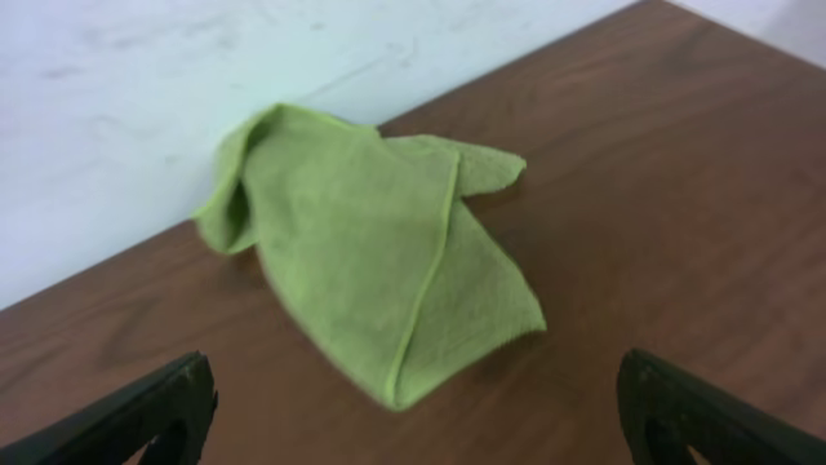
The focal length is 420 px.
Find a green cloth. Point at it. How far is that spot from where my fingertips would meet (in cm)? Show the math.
Where the fingertips would meet: at (408, 384), depth ≈ 9.5 cm
Green cloth: at (405, 295), depth ≈ 26.3 cm
Forward = object depth - fingertip depth = 26.3 - 9.5 = 16.8 cm
Right of the fingertips ≈ -0.2 cm
Down from the fingertips ≈ 0.5 cm
Total distance = √(forward² + right² + down²) = √(16.8² + (-0.2)² + 0.5²) = 16.8 cm
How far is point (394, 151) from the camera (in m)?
0.306
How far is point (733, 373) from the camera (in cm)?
20.4
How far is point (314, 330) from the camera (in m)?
0.253
